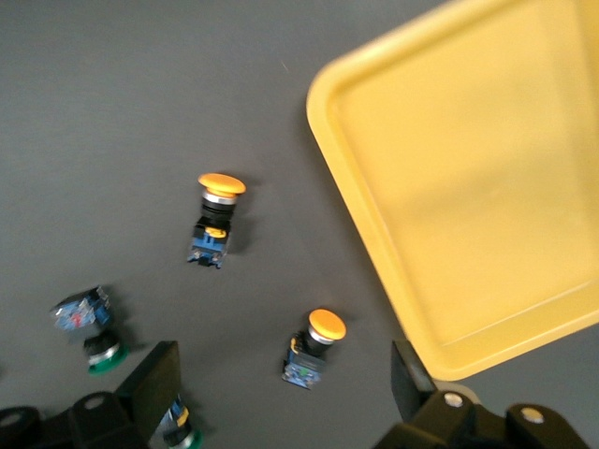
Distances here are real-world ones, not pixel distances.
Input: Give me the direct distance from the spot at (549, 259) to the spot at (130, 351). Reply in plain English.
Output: Looks like 450 millimetres.
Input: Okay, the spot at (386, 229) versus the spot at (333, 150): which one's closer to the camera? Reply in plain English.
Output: The spot at (333, 150) is the nearer one.
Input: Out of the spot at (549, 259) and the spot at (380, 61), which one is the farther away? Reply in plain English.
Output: That would be the spot at (549, 259).
